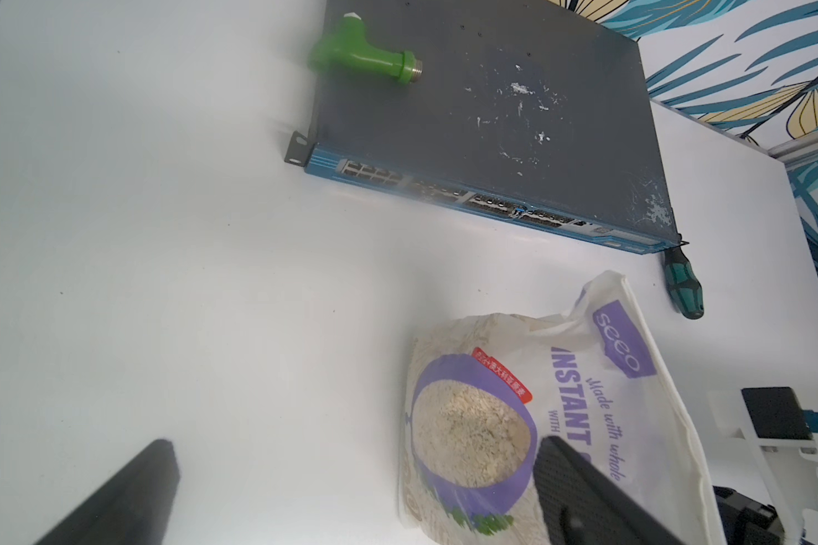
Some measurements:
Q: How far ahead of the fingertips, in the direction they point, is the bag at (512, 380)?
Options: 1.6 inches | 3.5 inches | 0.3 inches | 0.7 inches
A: 3.5 inches
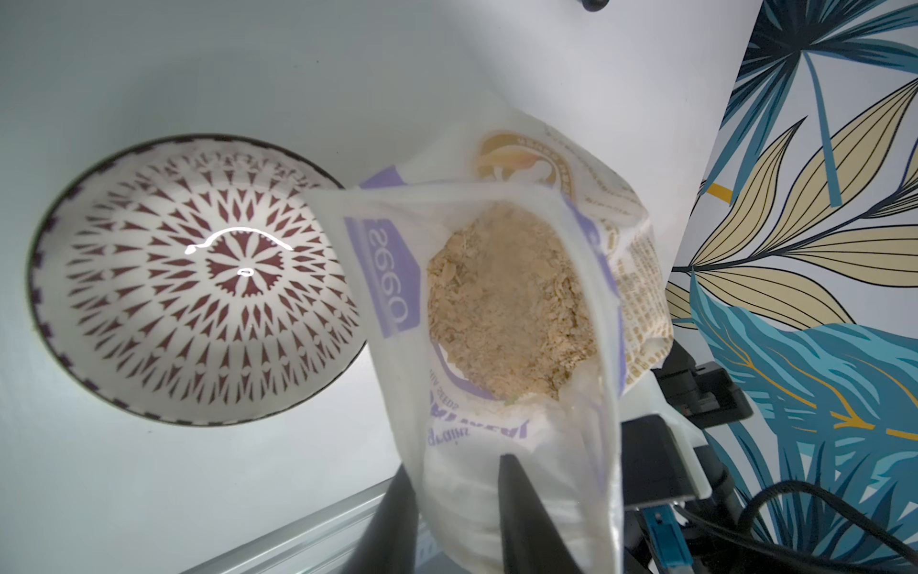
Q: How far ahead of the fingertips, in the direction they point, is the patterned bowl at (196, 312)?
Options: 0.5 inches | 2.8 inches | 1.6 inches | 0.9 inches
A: 2.8 inches
